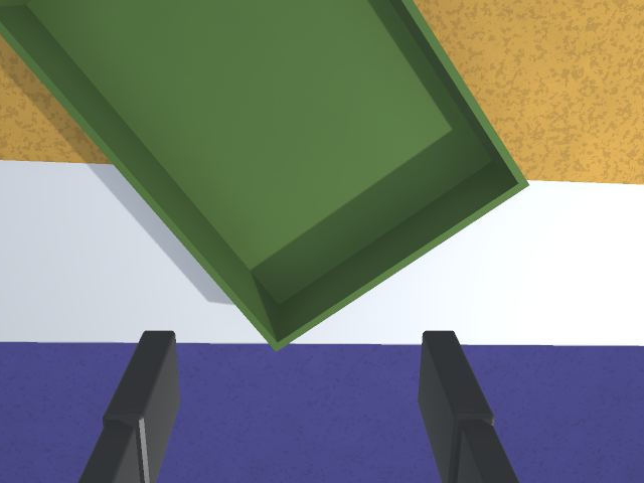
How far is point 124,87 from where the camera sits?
42.9 cm

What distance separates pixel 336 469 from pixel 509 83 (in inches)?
46.96

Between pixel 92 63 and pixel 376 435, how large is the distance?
117.5cm

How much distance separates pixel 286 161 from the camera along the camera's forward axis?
45.2 cm

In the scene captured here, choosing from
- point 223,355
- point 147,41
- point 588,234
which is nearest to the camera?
point 147,41

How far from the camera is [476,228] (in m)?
0.481

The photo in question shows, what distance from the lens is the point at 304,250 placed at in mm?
477

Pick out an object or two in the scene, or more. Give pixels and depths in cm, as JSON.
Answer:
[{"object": "bin", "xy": [275, 135], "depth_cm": 44.5}]

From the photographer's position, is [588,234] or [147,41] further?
[588,234]

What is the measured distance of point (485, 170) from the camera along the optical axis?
0.453 meters

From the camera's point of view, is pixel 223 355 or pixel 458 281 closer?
pixel 458 281

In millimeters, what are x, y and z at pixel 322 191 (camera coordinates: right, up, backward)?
(0, 35, -461)

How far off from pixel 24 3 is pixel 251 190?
18.3cm

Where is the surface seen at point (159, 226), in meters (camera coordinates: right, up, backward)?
(-0.116, 0.010, -0.470)

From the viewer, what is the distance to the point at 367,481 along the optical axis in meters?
1.479

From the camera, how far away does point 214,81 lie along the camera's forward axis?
1.413ft

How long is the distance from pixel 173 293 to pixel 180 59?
0.557 ft

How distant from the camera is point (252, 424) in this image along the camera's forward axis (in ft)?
4.630
